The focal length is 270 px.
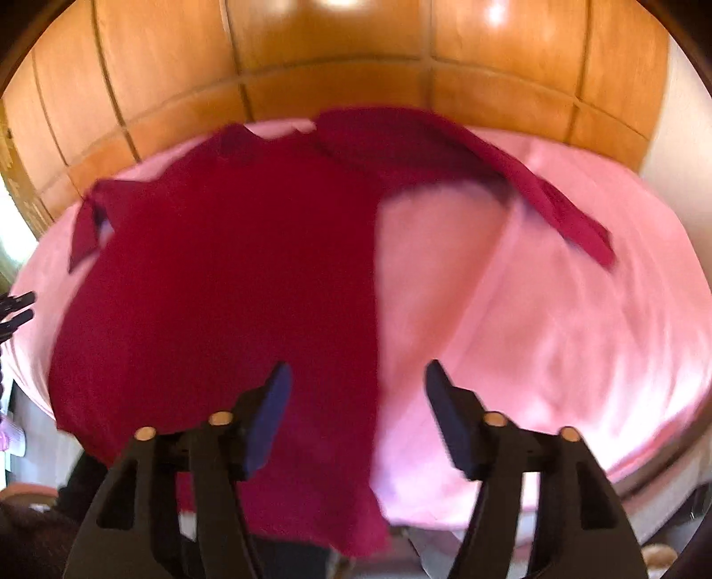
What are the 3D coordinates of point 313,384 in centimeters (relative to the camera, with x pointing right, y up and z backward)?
(-2.9, -5.8, -17.9)

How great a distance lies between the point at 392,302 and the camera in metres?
0.213

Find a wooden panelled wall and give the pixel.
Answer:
[338,54]

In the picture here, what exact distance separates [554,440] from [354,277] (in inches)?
7.44

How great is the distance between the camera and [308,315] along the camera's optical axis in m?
0.210

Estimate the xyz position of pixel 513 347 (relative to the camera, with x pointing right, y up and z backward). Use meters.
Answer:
(0.119, -0.037, -0.184)

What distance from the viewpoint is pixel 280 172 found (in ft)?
1.074

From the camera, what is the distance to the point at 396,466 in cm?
14.6

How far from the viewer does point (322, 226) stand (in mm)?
265

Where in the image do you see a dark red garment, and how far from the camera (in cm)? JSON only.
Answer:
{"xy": [223, 285], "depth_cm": 22.9}

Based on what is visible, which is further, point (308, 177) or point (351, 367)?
point (308, 177)

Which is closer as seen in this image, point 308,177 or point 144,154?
point 308,177

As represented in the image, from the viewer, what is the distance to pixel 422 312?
0.676ft

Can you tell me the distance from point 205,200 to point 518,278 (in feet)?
1.233

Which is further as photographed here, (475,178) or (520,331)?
(475,178)

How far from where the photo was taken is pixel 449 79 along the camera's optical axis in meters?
0.438

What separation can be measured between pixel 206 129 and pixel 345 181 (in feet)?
1.760

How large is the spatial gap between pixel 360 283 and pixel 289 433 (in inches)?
5.00

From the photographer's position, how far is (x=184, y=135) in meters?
0.540

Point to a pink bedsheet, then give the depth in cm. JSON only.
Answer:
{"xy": [556, 321], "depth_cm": 19.1}
